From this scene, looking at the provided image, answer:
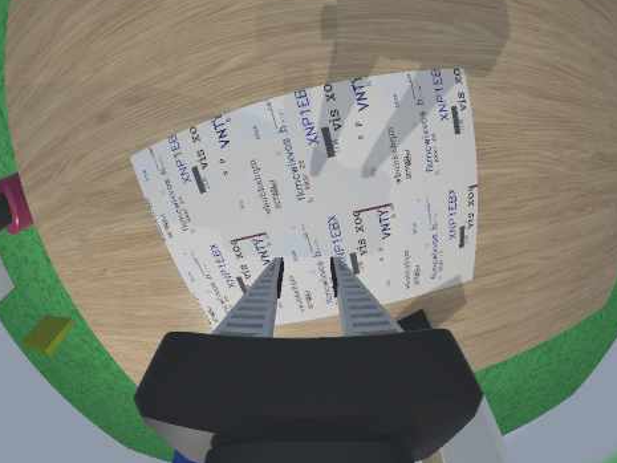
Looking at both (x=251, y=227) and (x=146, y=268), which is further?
(x=146, y=268)

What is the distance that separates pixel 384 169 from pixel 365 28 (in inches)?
4.46

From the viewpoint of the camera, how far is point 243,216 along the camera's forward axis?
8.26 inches

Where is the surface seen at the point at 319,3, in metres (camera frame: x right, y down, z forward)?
(0.009, -0.170, 0.138)

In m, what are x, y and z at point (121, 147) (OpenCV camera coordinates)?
(-0.170, -0.077, 0.182)

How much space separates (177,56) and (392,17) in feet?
0.56

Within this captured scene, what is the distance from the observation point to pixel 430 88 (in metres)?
0.16

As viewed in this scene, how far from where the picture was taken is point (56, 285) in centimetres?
104.8

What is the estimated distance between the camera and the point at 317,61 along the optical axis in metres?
0.16

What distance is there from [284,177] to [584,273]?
493 millimetres

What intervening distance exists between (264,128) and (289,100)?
0.093 feet

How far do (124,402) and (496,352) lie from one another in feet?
9.65

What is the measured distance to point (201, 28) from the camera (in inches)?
5.65

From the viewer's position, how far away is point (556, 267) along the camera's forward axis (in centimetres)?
23.5

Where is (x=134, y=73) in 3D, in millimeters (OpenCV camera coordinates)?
(-148, -136, 154)

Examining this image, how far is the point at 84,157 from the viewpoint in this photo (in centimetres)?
18.2

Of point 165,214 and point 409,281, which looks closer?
point 165,214

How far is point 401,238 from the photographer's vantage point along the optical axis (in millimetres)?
217

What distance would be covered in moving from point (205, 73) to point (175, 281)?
201 millimetres

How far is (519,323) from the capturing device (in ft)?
0.90
